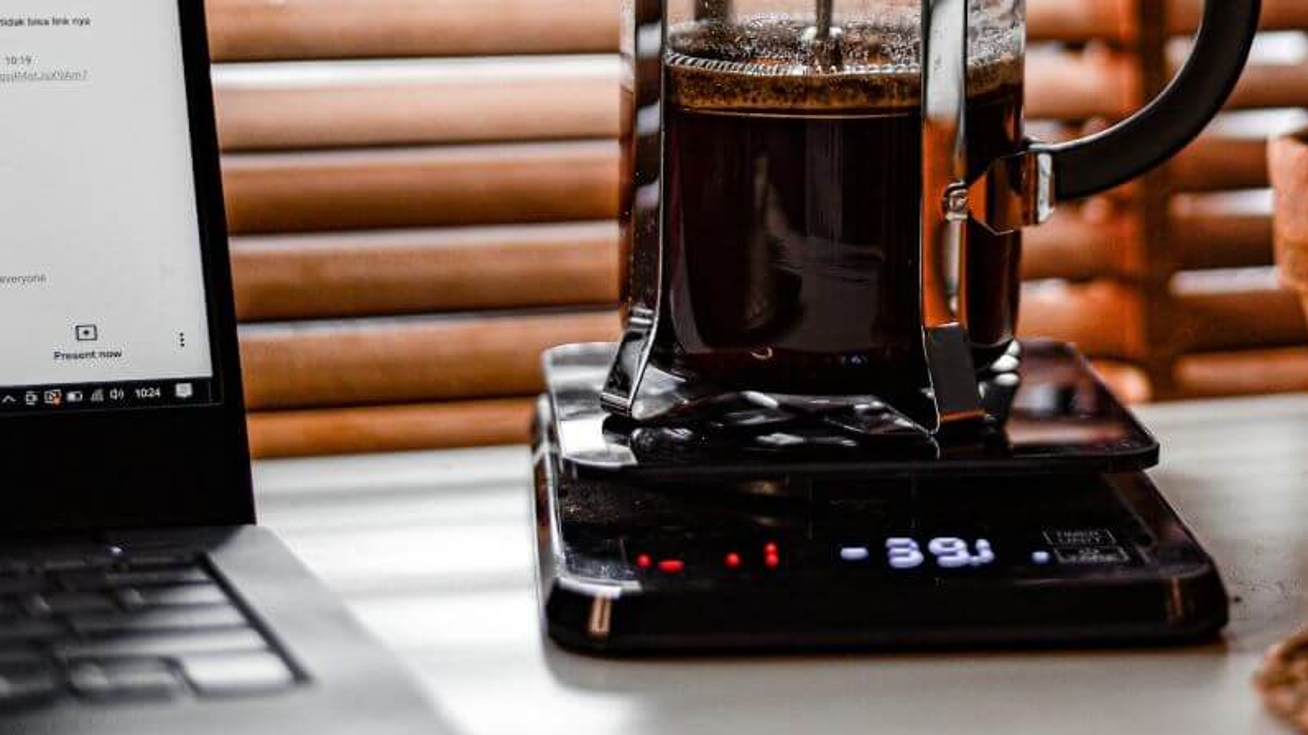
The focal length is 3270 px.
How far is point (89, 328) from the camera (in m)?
0.785
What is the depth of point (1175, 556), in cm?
74.1
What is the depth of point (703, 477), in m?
0.742
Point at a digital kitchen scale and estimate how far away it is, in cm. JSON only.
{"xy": [861, 525], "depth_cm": 75.2}
